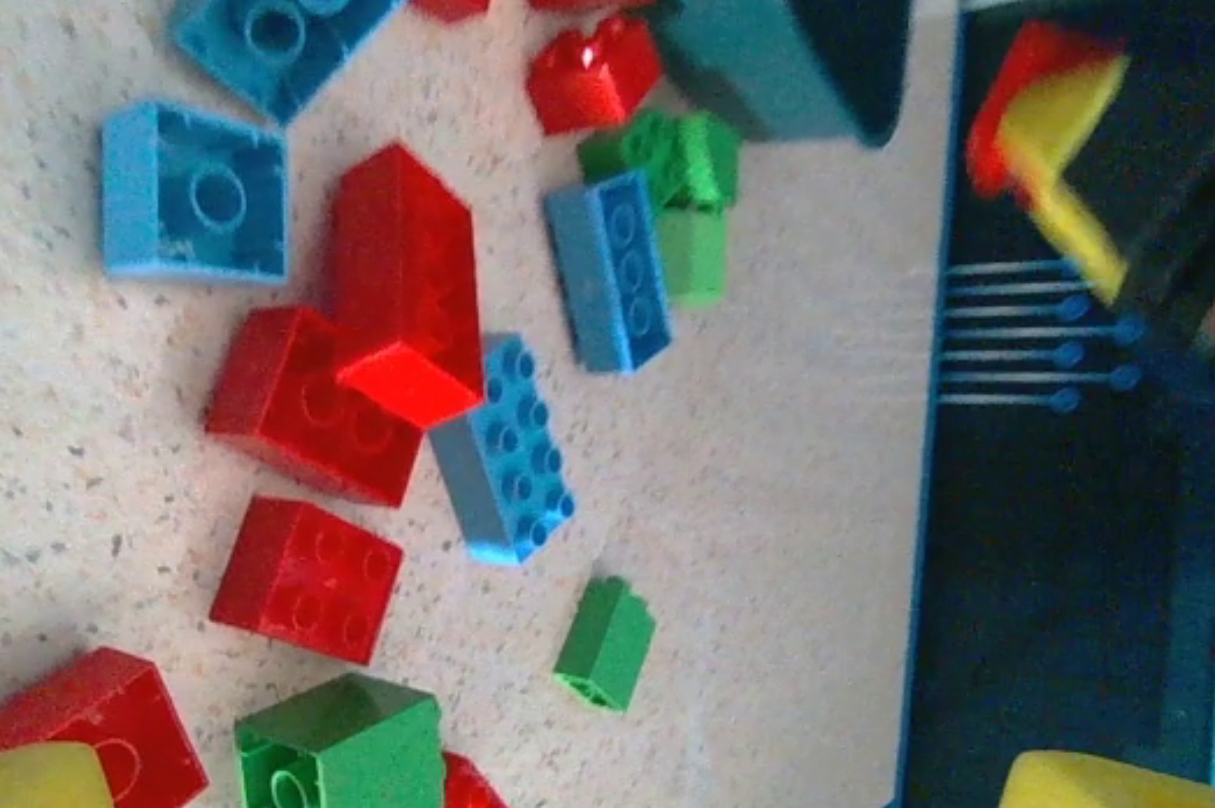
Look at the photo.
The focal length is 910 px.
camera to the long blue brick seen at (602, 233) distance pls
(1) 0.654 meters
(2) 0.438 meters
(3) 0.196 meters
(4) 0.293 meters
(4)
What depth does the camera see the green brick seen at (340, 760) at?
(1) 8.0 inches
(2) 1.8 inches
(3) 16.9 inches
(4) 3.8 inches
(1)
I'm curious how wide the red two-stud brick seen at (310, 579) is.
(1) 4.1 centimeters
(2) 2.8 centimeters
(1)
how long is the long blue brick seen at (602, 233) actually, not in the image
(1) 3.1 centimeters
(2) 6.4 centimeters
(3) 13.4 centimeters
(2)
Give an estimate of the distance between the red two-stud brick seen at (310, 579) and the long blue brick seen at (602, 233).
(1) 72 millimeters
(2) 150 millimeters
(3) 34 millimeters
(2)
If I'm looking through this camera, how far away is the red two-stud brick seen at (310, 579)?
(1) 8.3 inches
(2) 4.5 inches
(1)
